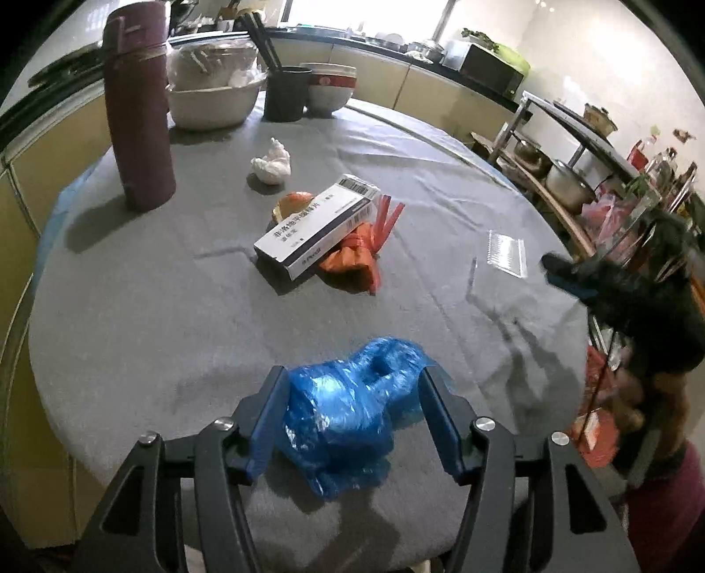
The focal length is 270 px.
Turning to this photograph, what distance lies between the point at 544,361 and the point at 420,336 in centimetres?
16.5

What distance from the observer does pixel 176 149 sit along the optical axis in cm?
28.8

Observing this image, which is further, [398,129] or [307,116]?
[398,129]

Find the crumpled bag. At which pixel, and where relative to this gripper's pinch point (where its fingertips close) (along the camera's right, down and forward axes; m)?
[353, 414], offset (0.001, 0.016, -0.015)

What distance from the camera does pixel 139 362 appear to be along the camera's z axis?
144 millimetres

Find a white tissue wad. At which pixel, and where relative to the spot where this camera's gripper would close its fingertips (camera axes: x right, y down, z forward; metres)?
[273,163], offset (-0.085, -0.185, 0.127)

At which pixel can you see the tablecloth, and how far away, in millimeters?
(176, 309), 174 millimeters

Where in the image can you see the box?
(320, 229)

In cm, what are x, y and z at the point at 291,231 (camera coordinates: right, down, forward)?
(-5.0, -5.7, 21.1)

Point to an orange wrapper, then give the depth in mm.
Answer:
(355, 260), 214 mm

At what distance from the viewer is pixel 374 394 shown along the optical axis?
0.129 m

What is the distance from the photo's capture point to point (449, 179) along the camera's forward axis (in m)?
0.411

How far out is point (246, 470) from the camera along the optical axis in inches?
2.39

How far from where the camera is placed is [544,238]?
0.399 meters

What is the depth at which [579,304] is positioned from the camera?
12.63 inches

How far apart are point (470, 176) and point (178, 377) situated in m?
0.555

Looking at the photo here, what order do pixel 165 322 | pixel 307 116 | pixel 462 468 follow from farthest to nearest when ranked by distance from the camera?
pixel 307 116 > pixel 165 322 > pixel 462 468

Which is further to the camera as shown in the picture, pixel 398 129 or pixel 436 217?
pixel 398 129

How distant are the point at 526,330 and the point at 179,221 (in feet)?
1.270

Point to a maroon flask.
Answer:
(137,106)

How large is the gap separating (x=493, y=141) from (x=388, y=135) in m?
1.430

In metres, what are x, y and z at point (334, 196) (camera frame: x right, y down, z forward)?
(-0.017, -0.096, 0.234)

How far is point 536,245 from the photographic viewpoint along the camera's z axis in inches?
15.15
